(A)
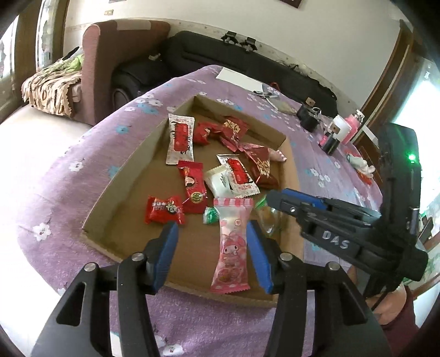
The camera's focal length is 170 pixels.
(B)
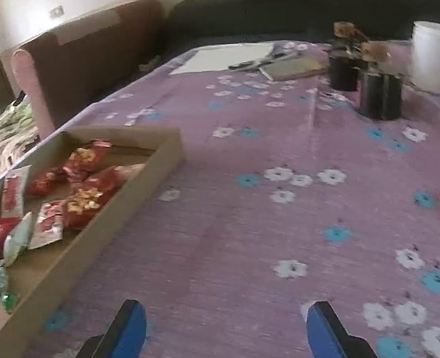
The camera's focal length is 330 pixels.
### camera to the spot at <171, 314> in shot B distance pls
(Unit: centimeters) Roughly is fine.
The range from the camera to the spot at <171, 314> in shot B is 20cm.

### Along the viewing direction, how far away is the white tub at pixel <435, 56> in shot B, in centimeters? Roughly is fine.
The distance between the lens and the white tub at pixel <435, 56> in shot B is 39cm.

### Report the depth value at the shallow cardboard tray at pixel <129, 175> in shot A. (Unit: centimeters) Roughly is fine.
Along the camera's viewing axis, the shallow cardboard tray at pixel <129, 175> in shot A is 17cm out.

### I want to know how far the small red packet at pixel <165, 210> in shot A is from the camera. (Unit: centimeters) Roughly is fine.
The depth of the small red packet at pixel <165, 210> in shot A is 16cm.

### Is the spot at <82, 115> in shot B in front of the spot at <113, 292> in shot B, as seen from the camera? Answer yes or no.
No.

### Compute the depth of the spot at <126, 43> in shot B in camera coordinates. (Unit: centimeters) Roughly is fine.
Along the camera's viewing axis, the spot at <126, 43> in shot B is 163cm out.

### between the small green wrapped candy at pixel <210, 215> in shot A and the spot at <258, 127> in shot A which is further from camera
Given the small green wrapped candy at pixel <210, 215> in shot A and the spot at <258, 127> in shot A, the farther one from the lens is the spot at <258, 127> in shot A.

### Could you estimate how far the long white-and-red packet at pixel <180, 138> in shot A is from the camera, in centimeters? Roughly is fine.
From the lens, the long white-and-red packet at pixel <180, 138> in shot A is about 22cm away.

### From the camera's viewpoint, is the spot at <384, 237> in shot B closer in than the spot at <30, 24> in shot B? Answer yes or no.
Yes.

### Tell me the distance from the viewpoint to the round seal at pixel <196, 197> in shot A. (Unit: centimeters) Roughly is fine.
The round seal at pixel <196, 197> in shot A sits 18cm from the camera.

